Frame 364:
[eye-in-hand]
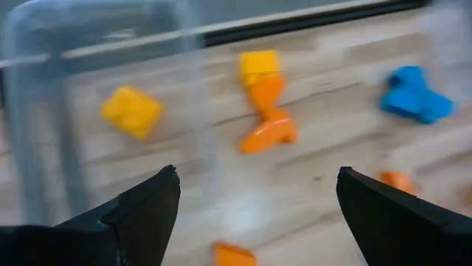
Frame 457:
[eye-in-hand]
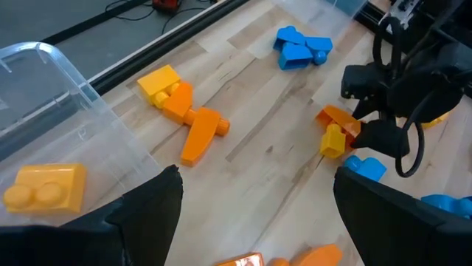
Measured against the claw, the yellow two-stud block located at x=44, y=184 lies left.
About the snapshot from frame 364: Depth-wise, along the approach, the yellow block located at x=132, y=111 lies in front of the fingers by 23.6 cm.
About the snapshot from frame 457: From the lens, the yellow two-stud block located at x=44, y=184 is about 29.0 cm away.
